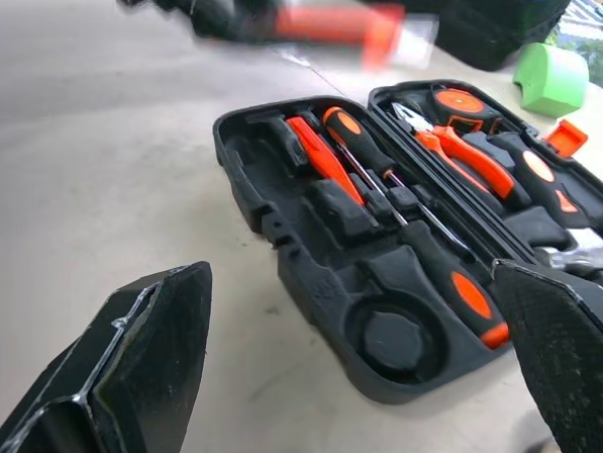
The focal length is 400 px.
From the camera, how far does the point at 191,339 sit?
84mm

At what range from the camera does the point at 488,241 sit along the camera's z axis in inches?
10.59

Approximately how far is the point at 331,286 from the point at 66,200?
0.183 metres

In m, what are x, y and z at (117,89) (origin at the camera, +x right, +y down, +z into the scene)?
(-0.162, -0.120, 0.355)

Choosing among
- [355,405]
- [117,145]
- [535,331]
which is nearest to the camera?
[535,331]

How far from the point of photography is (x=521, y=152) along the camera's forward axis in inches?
13.26

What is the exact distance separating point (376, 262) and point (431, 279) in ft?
0.117

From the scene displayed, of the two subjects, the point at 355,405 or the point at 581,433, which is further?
the point at 355,405

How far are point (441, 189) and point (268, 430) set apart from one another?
199 millimetres

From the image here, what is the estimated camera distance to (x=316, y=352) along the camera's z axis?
0.731ft

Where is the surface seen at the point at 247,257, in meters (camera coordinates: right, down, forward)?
(-0.034, 0.020, 0.258)

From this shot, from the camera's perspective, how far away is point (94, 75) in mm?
364

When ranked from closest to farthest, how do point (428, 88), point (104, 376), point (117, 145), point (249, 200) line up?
point (104, 376) → point (249, 200) → point (117, 145) → point (428, 88)

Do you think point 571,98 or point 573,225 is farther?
point 571,98

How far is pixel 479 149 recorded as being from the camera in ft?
1.114

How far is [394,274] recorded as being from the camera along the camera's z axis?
240 millimetres

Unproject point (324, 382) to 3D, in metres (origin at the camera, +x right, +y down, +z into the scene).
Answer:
(0.012, 0.083, 0.212)

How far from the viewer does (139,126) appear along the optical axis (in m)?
0.326

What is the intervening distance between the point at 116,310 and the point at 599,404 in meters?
0.080

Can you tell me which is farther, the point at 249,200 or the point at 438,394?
the point at 249,200

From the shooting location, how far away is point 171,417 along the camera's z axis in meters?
0.071

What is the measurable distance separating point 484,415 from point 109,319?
21.4 cm
